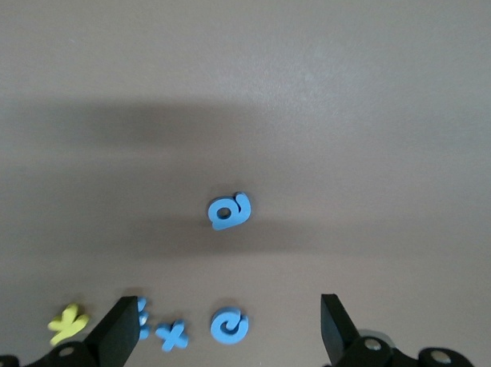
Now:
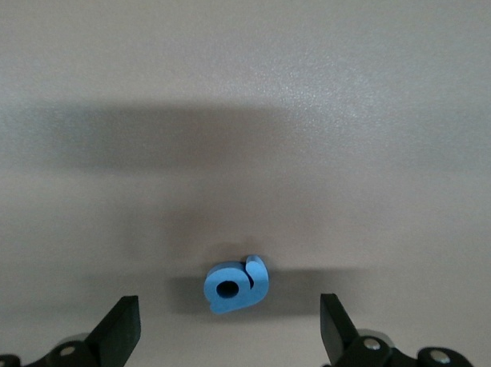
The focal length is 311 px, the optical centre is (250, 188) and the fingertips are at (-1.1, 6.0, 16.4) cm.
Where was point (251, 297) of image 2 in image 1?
[239, 219]
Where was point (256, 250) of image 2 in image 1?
[244, 189]
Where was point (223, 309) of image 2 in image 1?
[221, 226]
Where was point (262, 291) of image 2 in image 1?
[246, 214]
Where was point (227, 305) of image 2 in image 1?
[223, 224]
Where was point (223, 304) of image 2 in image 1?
[221, 223]
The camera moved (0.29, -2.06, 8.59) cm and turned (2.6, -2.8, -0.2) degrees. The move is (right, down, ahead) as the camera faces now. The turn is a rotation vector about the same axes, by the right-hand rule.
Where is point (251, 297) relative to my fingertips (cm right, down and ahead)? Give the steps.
Same point in image 1: (239, 219)
Lens distortion: small
Without the rotation = (239, 219) rotated by (-2.6, 2.8, 0.2) degrees = (254, 233)
Disparity in y = 233 - 297 = -64 px
Pixels from centre = 233 - 188 = 45 px
Depth = (focal length × move down - pixels from centre × move ahead) / disparity = (311 × (-2.06) - 45 × 8.59) / (-64) = (-640.66 - 386.55) / (-64) = -1027.21 / (-64) = 16.1 cm
Right of the camera = (x - centre x) × depth / focal length = (251 - 250) × 16.1 / 311 = 0.1 cm
Down from the camera = (y - centre y) × depth / focal length = (297 - 188) × 16.1 / 311 = 5.6 cm
From the fingertips = (right, down, depth) - fingertips = (0.1, 5.6, 16.1) - (-1.1, 6.0, 16.4) = (1.2, -0.4, -0.3) cm
Would closing now pinch that exact spot? yes
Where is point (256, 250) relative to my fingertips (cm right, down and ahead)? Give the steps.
Same point in image 1: (244, 189)
Lens distortion: small
Without the rotation = (244, 189) rotated by (-2.6, 2.8, 0.2) degrees = (259, 203)
Disparity in y = 203 - 250 = -47 px
Pixels from centre = 203 - 188 = 15 px
Depth = (focal length × move down - pixels from centre × move ahead) / disparity = (311 × (-2.06) - 15 × 8.59) / (-47) = (-640.66 - 128.85) / (-47) = -769.51 / (-47) = 16.4 cm
Right of the camera = (x - centre x) × depth / focal length = (256 - 250) × 16.4 / 311 = 0.3 cm
Down from the camera = (y - centre y) × depth / focal length = (250 - 188) × 16.4 / 311 = 3.3 cm
From the fingertips = (right, down, depth) - fingertips = (0.3, 3.3, 16.4) - (-1.1, 6.0, 16.4) = (1.4, -2.7, 0.0) cm
Would closing now pinch that exact spot? no
